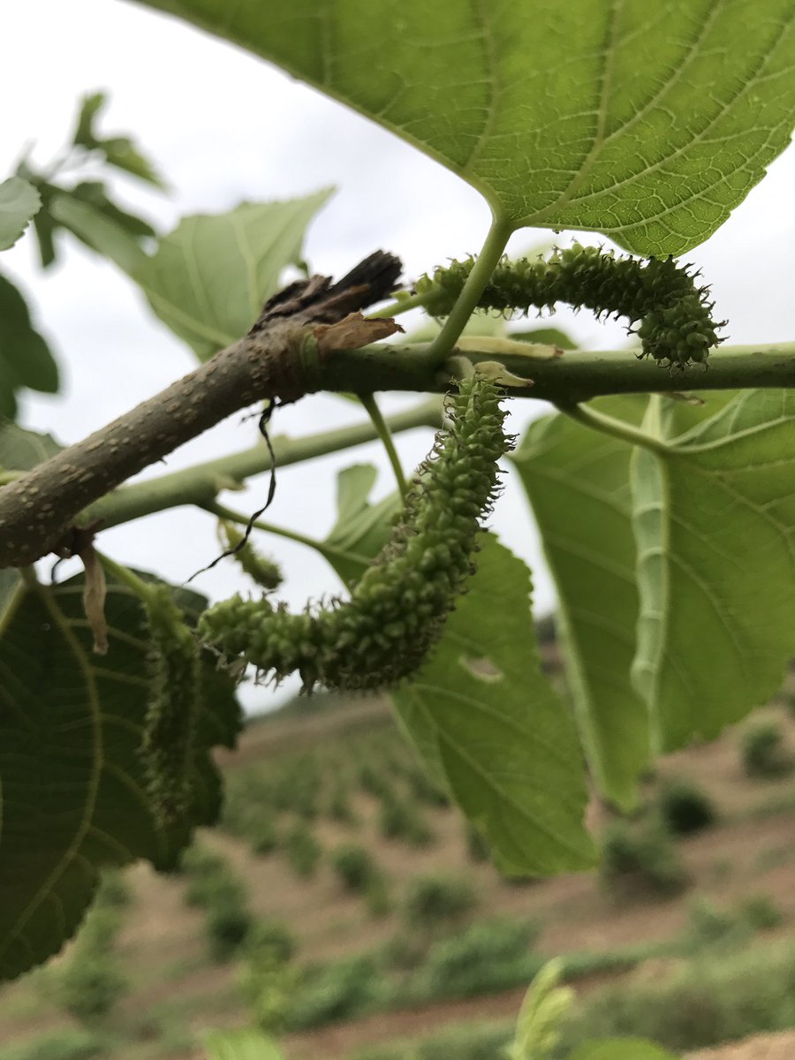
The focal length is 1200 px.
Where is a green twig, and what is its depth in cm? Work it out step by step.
Pixel: (243, 467)
Edge pixels: (80, 518), (440, 407)
Size in pixels = √((440 − 80)² + (518 − 407)²) = 377 px
Actual size ≈ 6.2 cm
Distance = focal length × actual size ÷ size in pixels = 1200 × 6.2 ÷ 377 = 19.7 cm
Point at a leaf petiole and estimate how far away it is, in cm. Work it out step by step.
Pixel: (614, 427)
Edge pixels: (556, 404), (670, 450)
Size in pixels = √((670 − 556)² + (450 − 404)²) = 123 px
Actual size ≈ 1.9 cm
Distance = focal length × actual size ÷ size in pixels = 1200 × 1.9 ÷ 123 = 18.5 cm
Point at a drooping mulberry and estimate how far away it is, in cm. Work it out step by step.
Pixel: (396, 572)
Edge pixels: (279, 678), (508, 439)
Size in pixels = √((508 − 279)² + (678 − 439)²) = 331 px
Actual size ≈ 4.2 cm
Distance = focal length × actual size ÷ size in pixels = 1200 × 4.2 ÷ 331 = 15.2 cm
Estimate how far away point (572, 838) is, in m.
0.228
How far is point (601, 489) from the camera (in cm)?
27.3
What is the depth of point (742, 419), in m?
0.192
